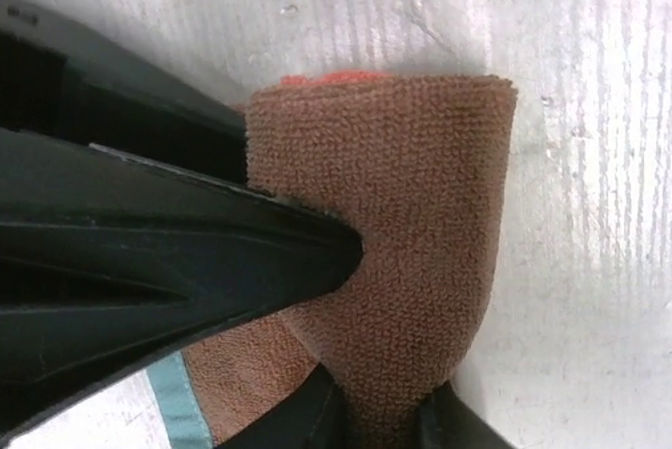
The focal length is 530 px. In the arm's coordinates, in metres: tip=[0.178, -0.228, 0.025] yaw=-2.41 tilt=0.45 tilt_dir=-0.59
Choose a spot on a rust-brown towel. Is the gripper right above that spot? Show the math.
Rust-brown towel: at (402, 156)
Spot straight below the gripper: (386, 363)
Error right in the picture ≈ 0.007 m
Error up in the picture ≈ 0.061 m
Picture right, in the arm's axes = (cos(yaw), sin(yaw)) = (cos(-2.41), sin(-2.41)) = (-0.744, -0.668)
Picture up, in the arm's axes = (-sin(yaw), cos(yaw)) = (0.668, -0.744)
Move = error right × picture right + error up × picture up = 0.007 × (-0.744, -0.668) + 0.061 × (0.668, -0.744) = (0.036, -0.050) m
Target = tip + move = (0.178, -0.228) + (0.036, -0.050) = (0.214, -0.278) m
Distance to move = √(0.036² + (-0.050)²) = 0.062 m
Lined up (within 0.02 m)? 0.062 ≥ 0.02, so no
